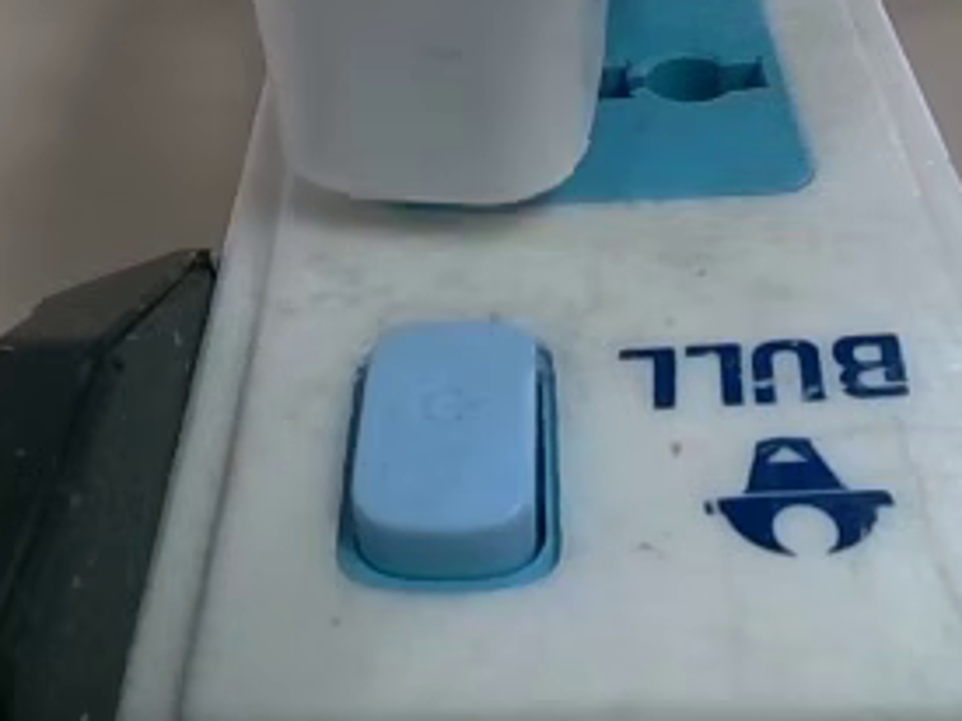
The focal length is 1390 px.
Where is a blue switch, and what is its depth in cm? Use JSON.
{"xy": [449, 484], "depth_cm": 7.8}
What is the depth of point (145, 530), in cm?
8.0
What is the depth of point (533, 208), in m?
0.10
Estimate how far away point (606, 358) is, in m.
0.09
